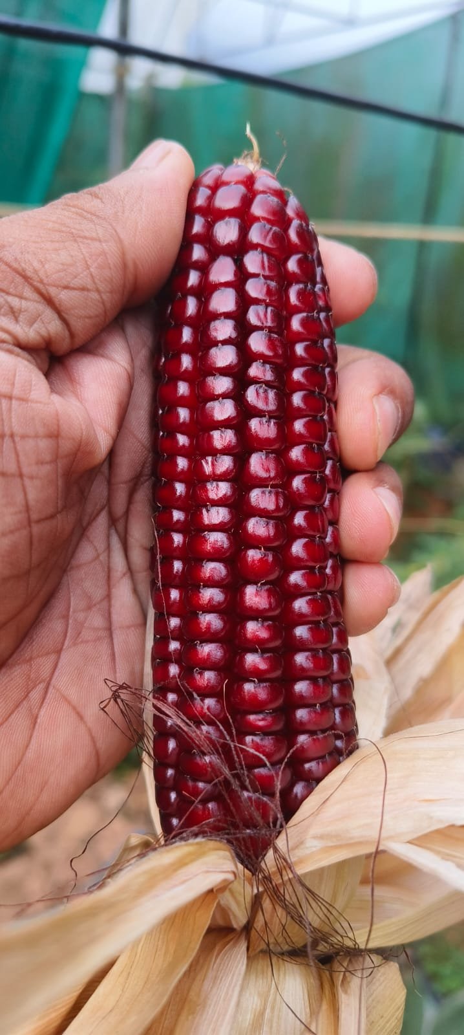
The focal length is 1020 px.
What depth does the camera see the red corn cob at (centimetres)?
18.4 cm
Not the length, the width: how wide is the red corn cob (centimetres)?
3.2 cm
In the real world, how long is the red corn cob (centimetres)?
12.5 cm
